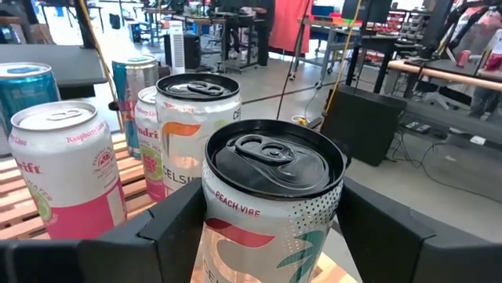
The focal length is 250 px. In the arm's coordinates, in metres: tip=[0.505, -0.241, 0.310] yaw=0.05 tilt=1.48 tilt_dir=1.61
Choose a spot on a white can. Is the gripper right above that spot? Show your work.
White can: pixel (198, 104)
Going straight down, the gripper lands at: (273, 185)
Offset right in the picture ≈ -0.040 m
Offset up in the picture ≈ 0.053 m
Picture right, in the arm's axes = (cos(yaw), sin(yaw)) = (cos(0.05), sin(0.05)) = (0.999, 0.050)
Picture up, in the arm's axes = (-sin(yaw), cos(yaw)) = (-0.050, 0.999)
Move = offset right × picture right + offset up × picture up = -0.040 × (0.999, 0.050) + 0.053 × (-0.050, 0.999) = (-0.043, 0.051) m
New position = tip + move = (0.505, -0.241) + (-0.043, 0.051) = (0.462, -0.190) m
Distance to move = √((-0.043)² + 0.051²) = 0.067 m
Lined up (within 0.02 m)? 0.067 ≥ 0.02, so no
